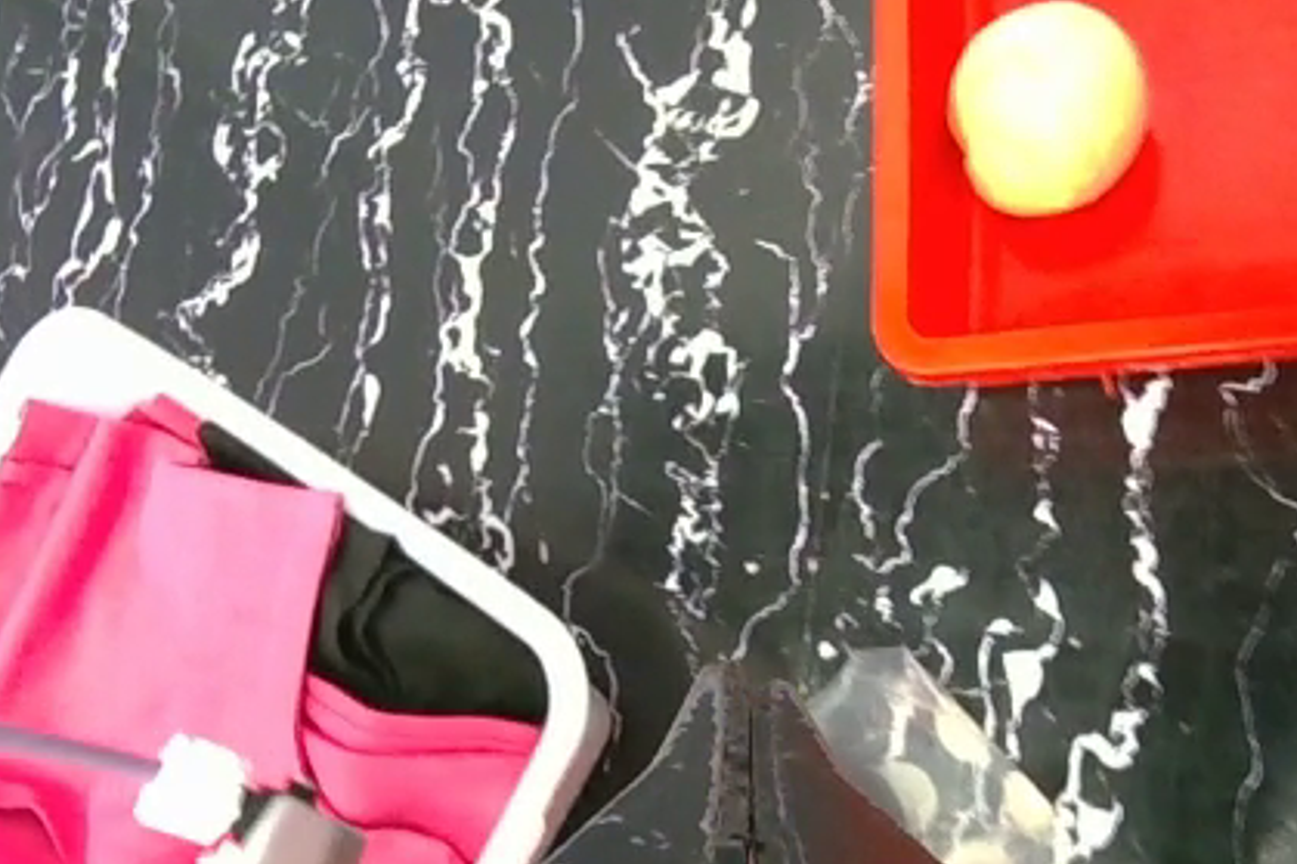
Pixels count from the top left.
The physical width of the peach fruit at (1047,106) comes out to 69 millimeters.
A string stretched from the peach fruit at (1047,106) to the red tray at (1249,345) would measure 117 millimeters.
